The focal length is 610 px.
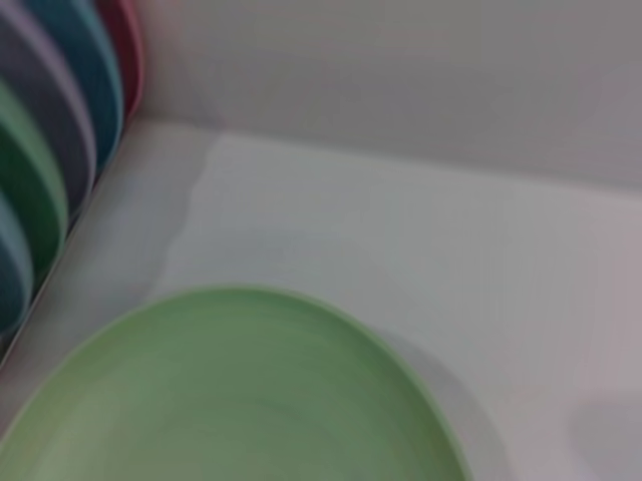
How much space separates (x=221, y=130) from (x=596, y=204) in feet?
0.737

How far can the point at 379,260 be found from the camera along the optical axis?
328 millimetres

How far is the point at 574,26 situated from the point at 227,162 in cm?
20.6

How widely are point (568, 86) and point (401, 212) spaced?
0.346 ft

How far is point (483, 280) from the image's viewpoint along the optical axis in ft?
1.032

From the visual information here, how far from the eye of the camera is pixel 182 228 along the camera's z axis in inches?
14.05

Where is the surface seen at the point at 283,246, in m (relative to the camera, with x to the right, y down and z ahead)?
(-0.025, 0.002, 0.341)

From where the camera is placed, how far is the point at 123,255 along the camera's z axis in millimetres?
353

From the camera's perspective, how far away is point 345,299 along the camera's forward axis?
0.319m

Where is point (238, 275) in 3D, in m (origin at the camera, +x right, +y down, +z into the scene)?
(-0.050, 0.018, 0.336)

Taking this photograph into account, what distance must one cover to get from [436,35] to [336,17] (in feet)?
0.158

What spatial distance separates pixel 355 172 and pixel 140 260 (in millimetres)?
134

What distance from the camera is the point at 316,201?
0.353m

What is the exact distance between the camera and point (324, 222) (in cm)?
34.5

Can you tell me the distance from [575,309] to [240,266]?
0.577 ft

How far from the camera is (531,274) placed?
0.313 meters

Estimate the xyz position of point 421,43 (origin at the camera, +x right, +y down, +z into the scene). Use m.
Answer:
(0.045, -0.095, 0.291)

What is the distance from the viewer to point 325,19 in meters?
0.293
